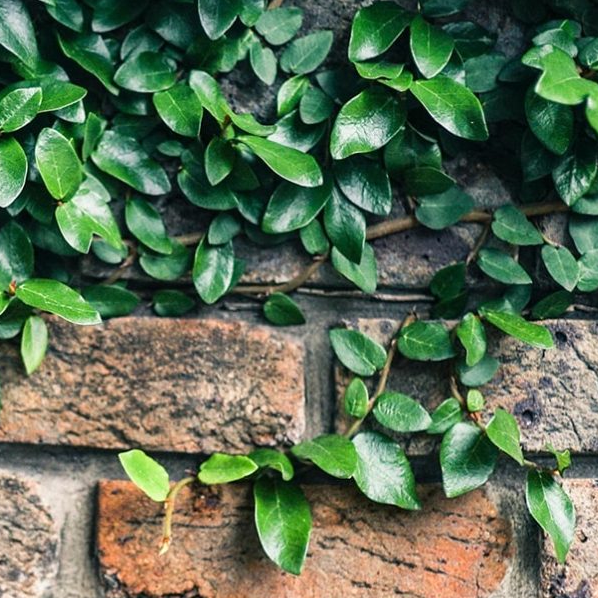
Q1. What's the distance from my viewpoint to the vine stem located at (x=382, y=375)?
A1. 70.1 centimeters

